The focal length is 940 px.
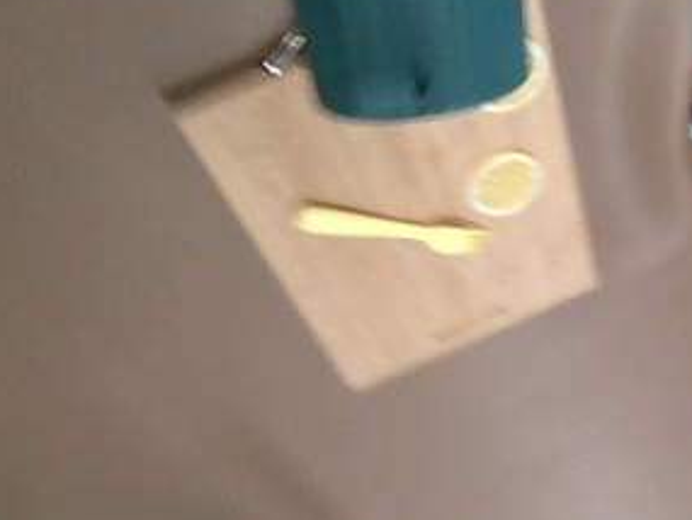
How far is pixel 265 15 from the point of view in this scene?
592mm

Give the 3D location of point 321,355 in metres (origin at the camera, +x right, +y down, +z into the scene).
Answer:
(-0.019, 0.083, 0.816)

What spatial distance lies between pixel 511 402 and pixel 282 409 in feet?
0.792

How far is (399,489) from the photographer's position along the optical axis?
1007 millimetres

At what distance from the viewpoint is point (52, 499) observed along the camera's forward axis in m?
0.858

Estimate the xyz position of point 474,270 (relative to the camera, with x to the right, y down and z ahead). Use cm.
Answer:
(10.6, 0.9, 77.0)

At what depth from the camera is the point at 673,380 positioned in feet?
3.282

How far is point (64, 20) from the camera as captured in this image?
1.864 ft

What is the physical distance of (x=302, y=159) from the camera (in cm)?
65.1

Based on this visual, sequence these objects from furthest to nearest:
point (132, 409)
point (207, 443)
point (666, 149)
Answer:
point (207, 443)
point (132, 409)
point (666, 149)

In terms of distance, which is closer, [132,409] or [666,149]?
[666,149]

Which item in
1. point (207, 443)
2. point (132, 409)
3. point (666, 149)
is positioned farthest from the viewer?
point (207, 443)

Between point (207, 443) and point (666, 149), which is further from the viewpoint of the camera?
point (207, 443)

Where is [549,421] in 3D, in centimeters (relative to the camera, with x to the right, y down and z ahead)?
(22.0, 17.4, 99.2)

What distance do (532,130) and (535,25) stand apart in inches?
3.14

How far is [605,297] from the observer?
86.4cm

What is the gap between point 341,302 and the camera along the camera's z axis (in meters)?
0.757

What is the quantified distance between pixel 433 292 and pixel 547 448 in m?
0.346

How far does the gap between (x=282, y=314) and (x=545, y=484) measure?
18.90 inches

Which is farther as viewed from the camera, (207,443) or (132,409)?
(207,443)

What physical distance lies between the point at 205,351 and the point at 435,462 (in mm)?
324

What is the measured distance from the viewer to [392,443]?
36.90 inches

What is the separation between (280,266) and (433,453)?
35.2 cm
